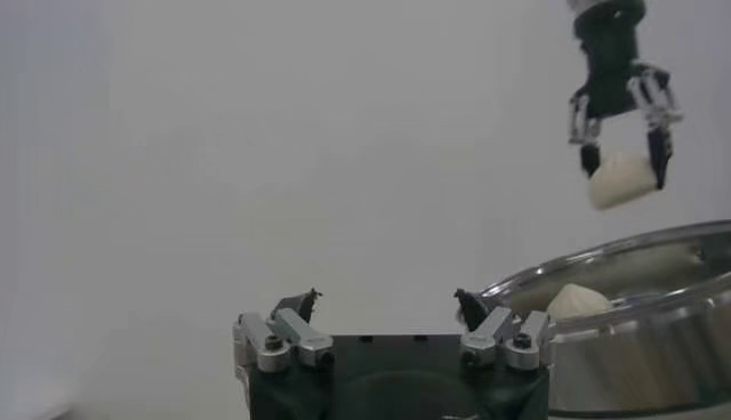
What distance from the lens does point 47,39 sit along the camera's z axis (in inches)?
26.75

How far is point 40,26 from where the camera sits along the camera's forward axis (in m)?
0.679

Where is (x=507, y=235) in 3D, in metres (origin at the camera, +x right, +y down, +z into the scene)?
(0.252, 0.043, 0.674)

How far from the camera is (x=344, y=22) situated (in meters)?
0.691

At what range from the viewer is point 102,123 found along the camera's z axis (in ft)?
2.232

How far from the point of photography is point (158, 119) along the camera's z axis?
2.238 feet

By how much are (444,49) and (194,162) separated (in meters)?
0.503

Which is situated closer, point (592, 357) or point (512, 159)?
point (592, 357)

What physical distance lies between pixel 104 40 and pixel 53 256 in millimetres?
404

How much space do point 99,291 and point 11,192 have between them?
24.0 cm

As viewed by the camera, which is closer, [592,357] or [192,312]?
[592,357]

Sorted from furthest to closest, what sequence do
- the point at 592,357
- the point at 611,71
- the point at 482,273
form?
1. the point at 482,273
2. the point at 611,71
3. the point at 592,357

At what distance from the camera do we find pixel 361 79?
0.687 meters

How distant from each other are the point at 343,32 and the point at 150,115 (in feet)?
1.264

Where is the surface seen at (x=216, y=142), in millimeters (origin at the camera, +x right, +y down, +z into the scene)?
(-275, -126, 682)

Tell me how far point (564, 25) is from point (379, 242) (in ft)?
1.765

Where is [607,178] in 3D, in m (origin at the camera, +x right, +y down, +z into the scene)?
(0.244, -0.033, 0.380)

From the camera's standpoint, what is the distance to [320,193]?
679 millimetres

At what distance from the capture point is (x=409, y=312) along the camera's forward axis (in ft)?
2.200

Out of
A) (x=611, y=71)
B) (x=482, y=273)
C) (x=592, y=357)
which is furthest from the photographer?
(x=482, y=273)

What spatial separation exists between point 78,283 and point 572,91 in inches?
38.39

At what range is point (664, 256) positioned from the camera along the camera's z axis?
0.437 m

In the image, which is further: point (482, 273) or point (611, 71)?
point (482, 273)
